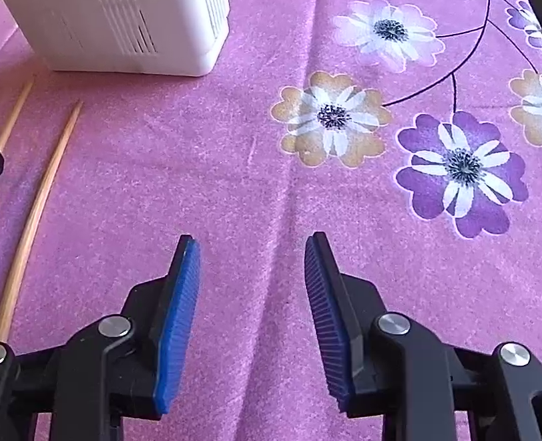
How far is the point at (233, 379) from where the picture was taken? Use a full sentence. As far as I can tell, the point at (233, 379) is 15.8 cm from the camera.
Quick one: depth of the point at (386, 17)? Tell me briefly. The depth of the point at (386, 17) is 24.4 cm.
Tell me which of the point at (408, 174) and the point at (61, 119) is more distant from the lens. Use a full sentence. In this photo, of the point at (408, 174) and the point at (61, 119), the more distant one is the point at (61, 119).
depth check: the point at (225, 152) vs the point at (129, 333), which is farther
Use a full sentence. Between the point at (225, 152) and the point at (129, 333), the greater distance from the camera belongs to the point at (225, 152).
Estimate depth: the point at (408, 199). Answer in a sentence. The distance between the camera and the point at (408, 199) comes out to 18.6 cm.
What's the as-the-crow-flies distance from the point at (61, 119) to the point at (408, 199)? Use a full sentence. The point at (61, 119) and the point at (408, 199) sit about 20.8 cm from each other.
